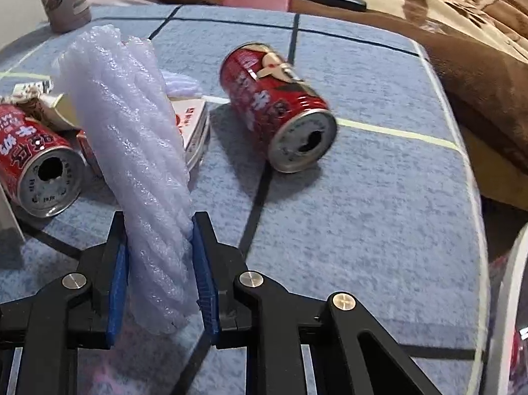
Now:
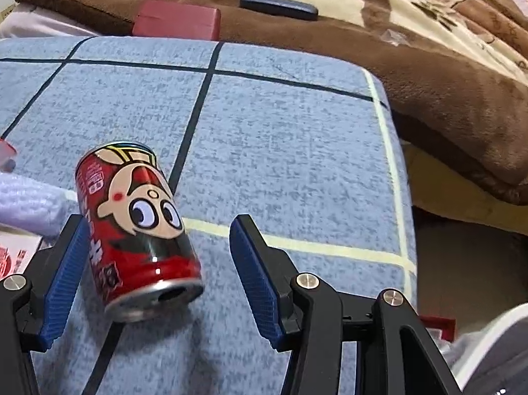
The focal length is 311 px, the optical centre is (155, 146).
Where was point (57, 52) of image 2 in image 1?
[159, 12]
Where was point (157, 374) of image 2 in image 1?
[305, 216]
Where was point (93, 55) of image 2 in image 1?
[193, 15]
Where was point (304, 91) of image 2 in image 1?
[369, 46]
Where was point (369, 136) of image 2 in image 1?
[421, 76]
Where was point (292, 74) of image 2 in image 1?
[357, 35]
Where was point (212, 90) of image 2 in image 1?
[300, 40]
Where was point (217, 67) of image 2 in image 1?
[300, 27]
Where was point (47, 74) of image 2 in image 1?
[154, 26]
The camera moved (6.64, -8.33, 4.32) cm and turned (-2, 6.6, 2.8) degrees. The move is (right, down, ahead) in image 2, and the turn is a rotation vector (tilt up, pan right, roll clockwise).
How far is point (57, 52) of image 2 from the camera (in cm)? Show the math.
Same point in image 1: (159, 12)
Lens distortion: too large to triangulate
Depth ~ 34.7 cm
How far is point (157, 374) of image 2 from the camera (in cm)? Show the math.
Same point in image 1: (305, 216)
Lens distortion: too large to triangulate
Depth ~ 12.4 cm
